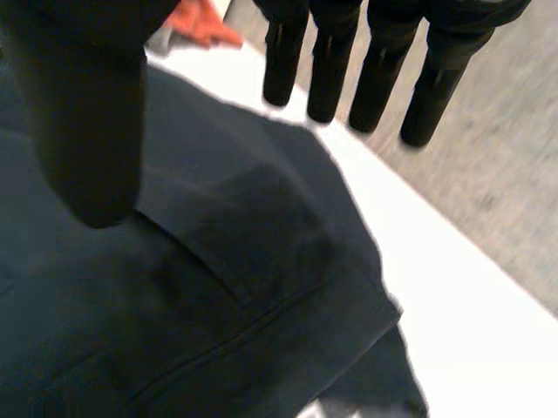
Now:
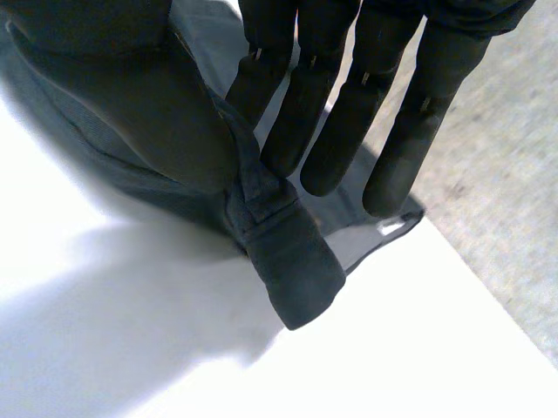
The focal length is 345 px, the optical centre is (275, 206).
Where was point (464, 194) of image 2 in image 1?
[494, 205]
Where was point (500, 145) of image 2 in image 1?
[524, 154]
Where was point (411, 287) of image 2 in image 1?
[446, 307]
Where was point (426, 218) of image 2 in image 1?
[459, 232]
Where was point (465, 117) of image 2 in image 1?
[483, 130]
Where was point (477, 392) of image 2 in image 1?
[526, 406]
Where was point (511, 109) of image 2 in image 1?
[529, 118]
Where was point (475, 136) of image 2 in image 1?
[497, 147]
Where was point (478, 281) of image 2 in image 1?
[521, 290]
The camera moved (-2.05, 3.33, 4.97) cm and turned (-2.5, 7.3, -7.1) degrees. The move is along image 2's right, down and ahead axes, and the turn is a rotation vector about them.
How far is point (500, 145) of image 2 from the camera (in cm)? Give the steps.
Match in image 1: (524, 154)
Lens distortion: small
With the camera's turn undone = (524, 154) rotated by (2.5, -7.3, 7.1) degrees = (469, 170)
Parallax in x = 469 - 500 = -31 px
Pixels from centre = 469 - 275 = 194 px
Depth = (focal length * move right - pixels from centre * move ahead) / parallax = (345 * (-2.05) - 194 * 4.97) / (-31) = (-707.25 - 964.18) / (-31) = -1671.43 / (-31) = 53.9 cm
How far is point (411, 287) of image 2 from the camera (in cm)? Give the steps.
Match in image 1: (446, 307)
Lens distortion: small
With the camera's turn undone = (446, 307) rotated by (2.5, -7.3, 7.1) degrees = (381, 303)
Parallax in x = 381 - 411 = -30 px
Pixels from centre = 381 - 275 = 106 px
Depth = (focal length * move right - pixels from centre * move ahead) / parallax = (345 * (-2.05) - 106 * 4.97) / (-30) = (-707.25 - 526.82) / (-30) = -1234.07 / (-30) = 41.1 cm
